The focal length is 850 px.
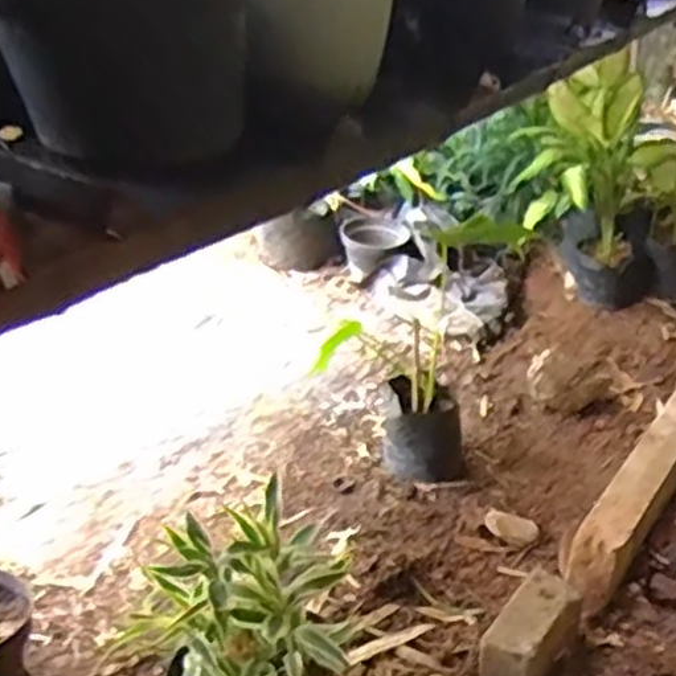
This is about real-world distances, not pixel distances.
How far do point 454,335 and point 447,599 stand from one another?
0.78m

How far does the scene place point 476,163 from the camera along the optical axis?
2300mm

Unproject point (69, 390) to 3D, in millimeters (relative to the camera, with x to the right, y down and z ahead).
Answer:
(-532, 127, 1912)

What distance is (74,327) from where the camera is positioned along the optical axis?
191.2 cm

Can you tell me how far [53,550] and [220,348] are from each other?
30.57 inches

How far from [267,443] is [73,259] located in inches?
41.53

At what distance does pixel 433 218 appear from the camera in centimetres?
224.8

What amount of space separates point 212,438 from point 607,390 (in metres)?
0.83

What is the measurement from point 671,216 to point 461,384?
75.7cm

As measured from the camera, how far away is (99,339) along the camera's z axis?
198.5cm

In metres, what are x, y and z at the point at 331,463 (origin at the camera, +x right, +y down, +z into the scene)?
(-0.008, 0.241, 1.619)

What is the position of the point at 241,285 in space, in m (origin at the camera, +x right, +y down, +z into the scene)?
(-0.218, -0.112, 2.251)

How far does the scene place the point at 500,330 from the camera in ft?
6.57

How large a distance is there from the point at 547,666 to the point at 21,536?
3.058ft

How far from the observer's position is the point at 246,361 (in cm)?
216.1

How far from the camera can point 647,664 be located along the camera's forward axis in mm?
1124

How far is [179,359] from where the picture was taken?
2.12 m

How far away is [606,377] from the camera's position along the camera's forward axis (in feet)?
6.08
